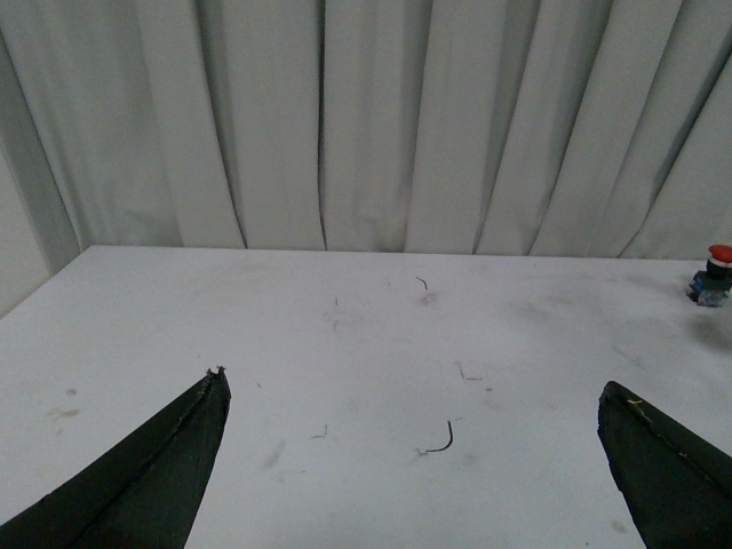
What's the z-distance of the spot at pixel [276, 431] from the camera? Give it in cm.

40.7 cm, roughly.

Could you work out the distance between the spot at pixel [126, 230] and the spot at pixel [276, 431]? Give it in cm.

Estimated: 44.9 cm.

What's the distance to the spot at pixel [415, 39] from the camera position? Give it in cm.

Looks like 52.6 cm.

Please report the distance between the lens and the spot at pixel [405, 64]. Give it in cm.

Roughly 54.0 cm from the viewpoint.

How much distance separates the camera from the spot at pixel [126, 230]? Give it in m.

Its depth is about 0.685 m.

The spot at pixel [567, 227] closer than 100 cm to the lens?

Yep.

